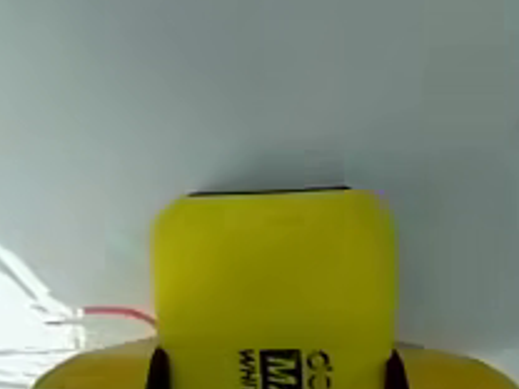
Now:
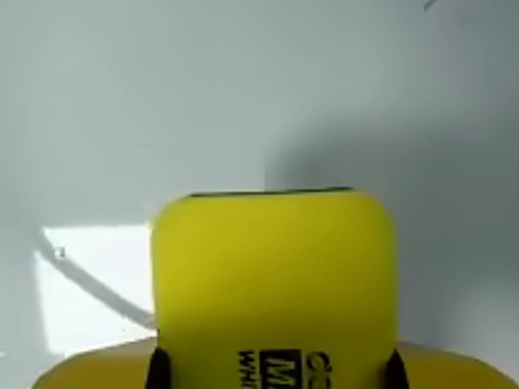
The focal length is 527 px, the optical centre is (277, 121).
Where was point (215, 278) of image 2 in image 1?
moved
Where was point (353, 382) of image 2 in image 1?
moved
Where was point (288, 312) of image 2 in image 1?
moved
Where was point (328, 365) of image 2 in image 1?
moved
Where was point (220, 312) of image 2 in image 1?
moved
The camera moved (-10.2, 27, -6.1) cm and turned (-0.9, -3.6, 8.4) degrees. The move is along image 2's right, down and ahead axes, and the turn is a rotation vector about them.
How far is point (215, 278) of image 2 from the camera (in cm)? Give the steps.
In image 1: it moved, so can't triangulate
Depth ~ 9.2 cm
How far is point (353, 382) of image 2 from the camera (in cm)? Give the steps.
In image 1: it moved, so can't triangulate
Depth ~ 9.1 cm
